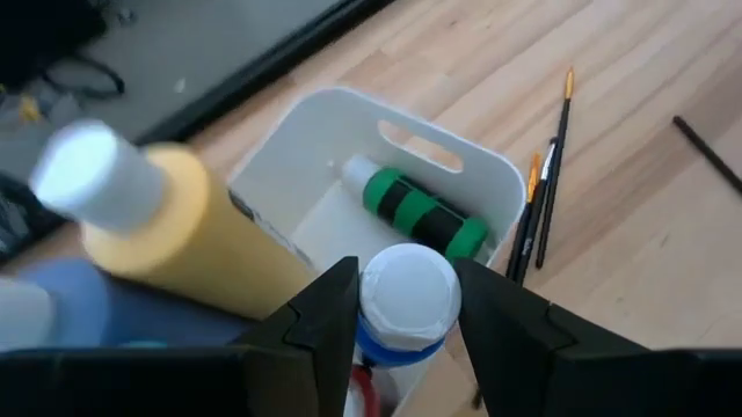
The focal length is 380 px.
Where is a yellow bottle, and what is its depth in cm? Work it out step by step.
Location: (171, 238)
Edges: (117, 275), (214, 175)
Size in pixels = √((214 − 117)² + (275 − 175)²) = 139 px
True size ≈ 4.5 cm
Depth = focal length × true size / size in pixels = 380 × 4.5 / 139 = 12.3 cm
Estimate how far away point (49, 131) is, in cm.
164.1
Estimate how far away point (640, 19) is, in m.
0.294
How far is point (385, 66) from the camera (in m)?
0.324
